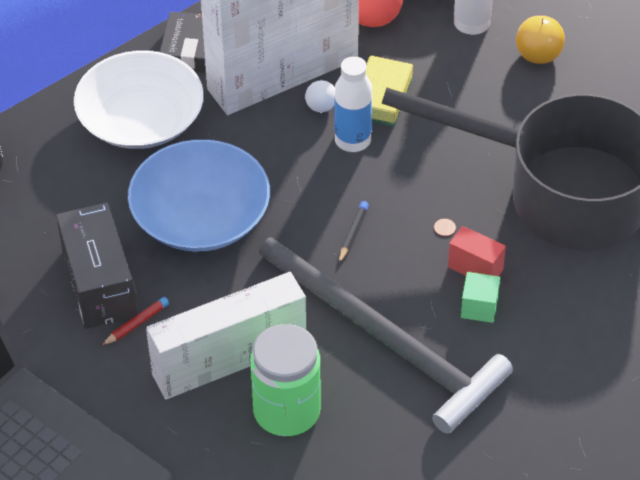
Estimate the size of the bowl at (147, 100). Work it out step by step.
Actual size ~ 16.0 cm
Edge pixels: (74, 100), (202, 100)
Size in pixels = 202 - 74 = 128 px
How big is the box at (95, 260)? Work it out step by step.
Actual size ~ 13.9 cm
Edge pixels: (81, 208), (113, 321)
Size in pixels = sqrt((113 - 81)**2 + (321 - 208)**2) = 117 px
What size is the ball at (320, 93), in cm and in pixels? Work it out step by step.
Actual size ~ 3.8 cm
Edge pixels: (320, 81), (320, 111)
Size in pixels = 111 - 81 = 30 px
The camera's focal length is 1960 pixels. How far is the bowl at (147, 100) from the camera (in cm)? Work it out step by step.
Distance from the camera = focal length * actual size / size in pixels = 1960 * 16.0 / 128 = 245.0 cm
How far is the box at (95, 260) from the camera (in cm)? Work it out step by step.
Distance from the camera = focal length * actual size / size in pixels = 1960 * 13.9 / 117 = 232.9 cm
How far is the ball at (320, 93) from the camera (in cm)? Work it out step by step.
Distance from the camera = focal length * actual size / size in pixels = 1960 * 3.8 / 30 = 248.3 cm
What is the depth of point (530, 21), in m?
2.508
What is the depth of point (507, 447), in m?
2.167
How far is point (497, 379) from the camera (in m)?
2.199
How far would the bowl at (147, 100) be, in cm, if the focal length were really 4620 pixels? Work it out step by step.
Distance from the camera = focal length * actual size / size in pixels = 4620 * 16.0 / 128 = 577.5 cm
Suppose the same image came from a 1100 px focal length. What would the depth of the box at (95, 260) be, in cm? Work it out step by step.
Distance from the camera = focal length * actual size / size in pixels = 1100 * 13.9 / 117 = 130.7 cm
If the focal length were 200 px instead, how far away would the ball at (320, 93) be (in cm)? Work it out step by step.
Distance from the camera = focal length * actual size / size in pixels = 200 * 3.8 / 30 = 25.3 cm
